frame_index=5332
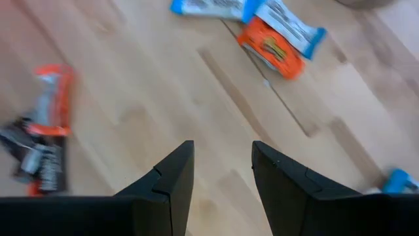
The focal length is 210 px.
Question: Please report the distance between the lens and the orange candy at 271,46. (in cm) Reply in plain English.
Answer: Roughly 22.4 cm.

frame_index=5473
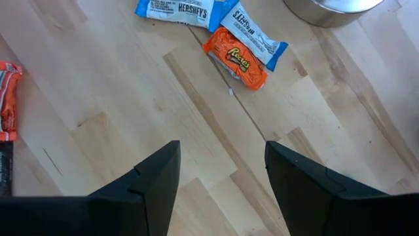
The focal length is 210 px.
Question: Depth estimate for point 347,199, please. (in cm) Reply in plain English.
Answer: That's 5.3 cm.

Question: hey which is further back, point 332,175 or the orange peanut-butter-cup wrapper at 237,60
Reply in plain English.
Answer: The orange peanut-butter-cup wrapper at 237,60 is more distant.

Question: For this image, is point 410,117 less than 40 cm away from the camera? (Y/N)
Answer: Y

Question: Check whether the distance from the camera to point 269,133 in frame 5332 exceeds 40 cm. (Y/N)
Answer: N

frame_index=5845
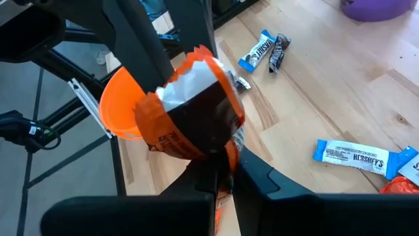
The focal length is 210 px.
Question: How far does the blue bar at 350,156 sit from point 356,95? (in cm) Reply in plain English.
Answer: Just about 10.2 cm.

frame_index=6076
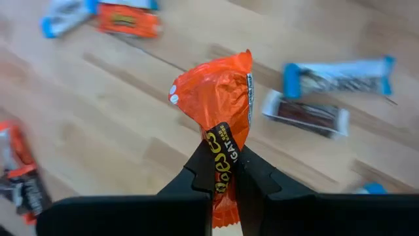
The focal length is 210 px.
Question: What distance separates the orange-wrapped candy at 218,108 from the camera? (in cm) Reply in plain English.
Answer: Looks like 8.6 cm.

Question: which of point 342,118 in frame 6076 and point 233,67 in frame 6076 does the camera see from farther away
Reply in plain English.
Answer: Point 342,118 in frame 6076, I'd say.

